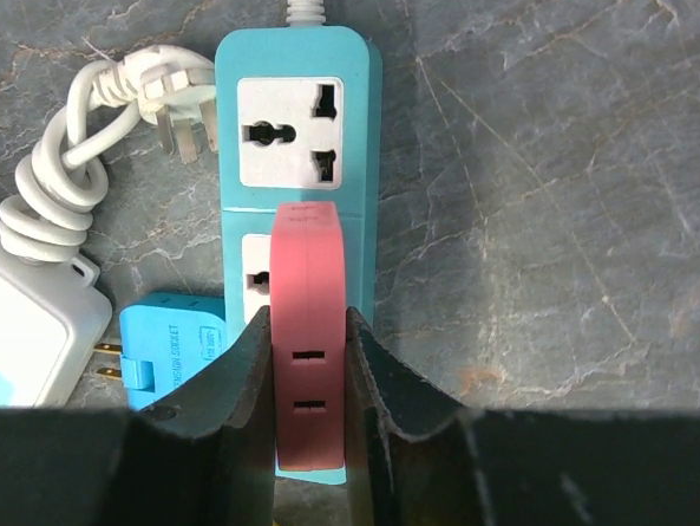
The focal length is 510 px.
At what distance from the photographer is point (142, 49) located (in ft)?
0.561

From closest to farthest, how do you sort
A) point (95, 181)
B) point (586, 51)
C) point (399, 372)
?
point (399, 372) < point (586, 51) < point (95, 181)

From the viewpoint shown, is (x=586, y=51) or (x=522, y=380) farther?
(x=522, y=380)

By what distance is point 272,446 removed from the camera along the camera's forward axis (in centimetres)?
12.2

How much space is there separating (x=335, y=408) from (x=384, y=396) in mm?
38

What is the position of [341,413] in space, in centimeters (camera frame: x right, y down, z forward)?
(-0.2, 3.5, 12.0)

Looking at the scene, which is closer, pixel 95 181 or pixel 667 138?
pixel 667 138

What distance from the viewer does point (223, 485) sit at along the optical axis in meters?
0.067

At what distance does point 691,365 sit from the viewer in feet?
0.617

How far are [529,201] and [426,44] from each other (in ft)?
0.211

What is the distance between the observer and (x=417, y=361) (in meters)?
0.205

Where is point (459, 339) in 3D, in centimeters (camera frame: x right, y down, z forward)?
(4.2, 2.9, 20.0)

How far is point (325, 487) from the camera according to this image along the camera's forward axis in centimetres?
22.9

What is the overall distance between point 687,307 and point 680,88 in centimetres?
7.3

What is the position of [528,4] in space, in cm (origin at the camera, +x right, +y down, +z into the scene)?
(5.7, -8.2, 16.5)

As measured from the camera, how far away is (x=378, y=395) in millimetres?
85

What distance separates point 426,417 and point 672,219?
0.145 metres

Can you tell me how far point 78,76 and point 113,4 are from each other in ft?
0.106

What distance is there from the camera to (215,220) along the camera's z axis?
20.3 centimetres

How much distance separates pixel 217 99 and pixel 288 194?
3.7cm

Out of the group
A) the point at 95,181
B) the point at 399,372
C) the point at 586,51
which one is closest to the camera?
the point at 399,372

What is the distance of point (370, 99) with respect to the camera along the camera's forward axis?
153mm

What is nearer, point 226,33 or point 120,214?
point 226,33
